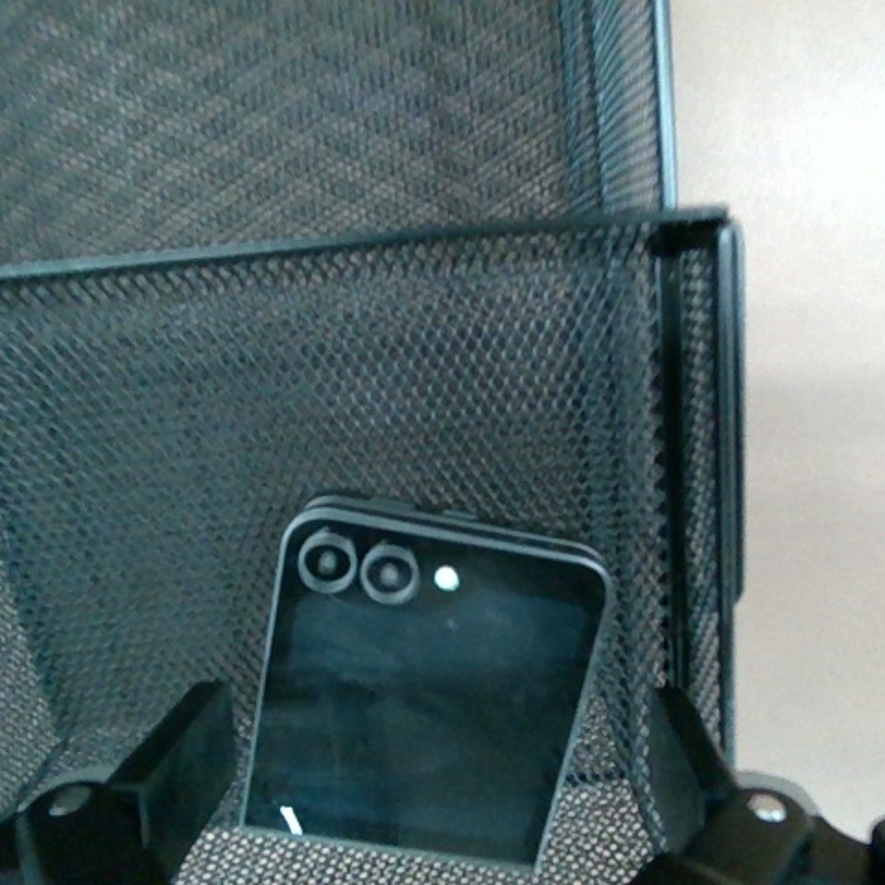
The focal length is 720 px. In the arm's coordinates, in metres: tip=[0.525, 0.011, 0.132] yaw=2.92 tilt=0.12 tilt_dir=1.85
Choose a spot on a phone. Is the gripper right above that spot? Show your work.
Phone: at (430, 659)
Spot straight below the gripper: (448, 705)
Gap right in the picture ≈ -0.004 m
Gap up in the picture ≈ 0.013 m
Picture right, in the arm's axes = (cos(yaw), sin(yaw)) = (cos(2.92), sin(2.92)) = (-0.976, 0.220)
Picture up, in the arm's axes = (-sin(yaw), cos(yaw)) = (-0.220, -0.976)
Move = gap right * picture right + gap up * picture up = -0.004 * (-0.976, 0.220) + 0.013 * (-0.220, -0.976) = (0.001, -0.014) m
Target = tip + move = (0.525, 0.011) + (0.001, -0.014) = (0.526, -0.003) m
Distance to move = sqrt(0.001^2 + (-0.014)^2) = 0.014 m
Lined up (within 0.02 m)? 0.014 < 0.02, so yes
